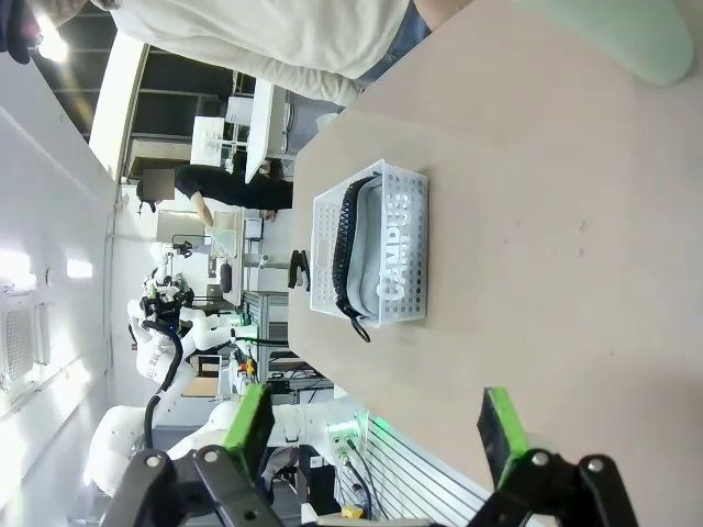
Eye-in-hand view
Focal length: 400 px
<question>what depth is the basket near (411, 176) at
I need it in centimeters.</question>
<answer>51.6</answer>
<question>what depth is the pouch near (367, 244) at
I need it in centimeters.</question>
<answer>53.6</answer>
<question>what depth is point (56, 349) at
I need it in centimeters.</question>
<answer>353.0</answer>
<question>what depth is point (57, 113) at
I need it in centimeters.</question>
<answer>331.7</answer>
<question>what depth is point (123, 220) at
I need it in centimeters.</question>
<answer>501.3</answer>
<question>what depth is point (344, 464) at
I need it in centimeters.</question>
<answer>96.3</answer>
